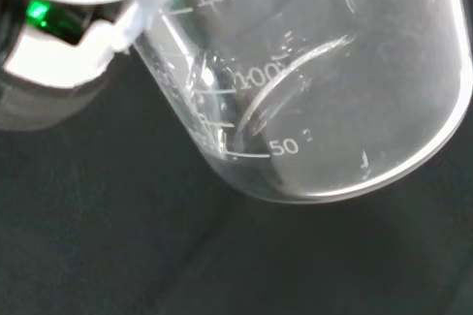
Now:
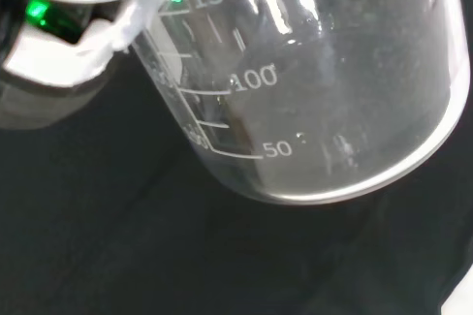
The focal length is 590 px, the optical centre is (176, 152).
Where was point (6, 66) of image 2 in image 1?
[6, 67]
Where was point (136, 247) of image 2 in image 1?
[189, 312]
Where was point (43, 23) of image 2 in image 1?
[43, 24]
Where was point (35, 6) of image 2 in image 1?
[35, 7]
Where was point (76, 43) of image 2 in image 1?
[76, 44]
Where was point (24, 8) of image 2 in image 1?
[25, 9]
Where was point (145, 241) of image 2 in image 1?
[199, 306]
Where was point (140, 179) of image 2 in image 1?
[189, 237]
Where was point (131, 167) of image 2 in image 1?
[179, 223]
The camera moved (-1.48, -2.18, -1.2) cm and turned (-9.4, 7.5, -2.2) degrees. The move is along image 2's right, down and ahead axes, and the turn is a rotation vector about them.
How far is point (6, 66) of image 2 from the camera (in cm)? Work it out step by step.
Same point in image 1: (6, 67)
Lens distortion: small
With the camera's turn undone = (6, 67) rotated by (9.4, -7.5, 2.2) degrees = (-85, -51)
Shift in y = -51 - 66 = -117 px
Pixels from centre = -51 - 152 = -203 px
Depth = (focal length * move down - pixels from centre * move ahead) / shift = (590 * (-2.18) - (-203) * (-1.2)) / (-117) = (-1286.2 - 243.6) / (-117) = -1529.8 / (-117) = 13.1 cm
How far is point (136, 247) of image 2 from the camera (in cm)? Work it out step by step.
Same point in image 1: (189, 312)
Lens distortion: small
With the camera's turn undone = (189, 312) rotated by (9.4, -7.5, 2.2) degrees = (108, 211)
Shift in y = 211 - 247 = -36 px
Pixels from centre = 211 - 152 = 59 px
Depth = (focal length * move down - pixels from centre * move ahead) / shift = (590 * (-2.18) - 59 * (-1.2)) / (-36) = (-1286.2 - (-70.8)) / (-36) = -1215.4 / (-36) = 33.8 cm
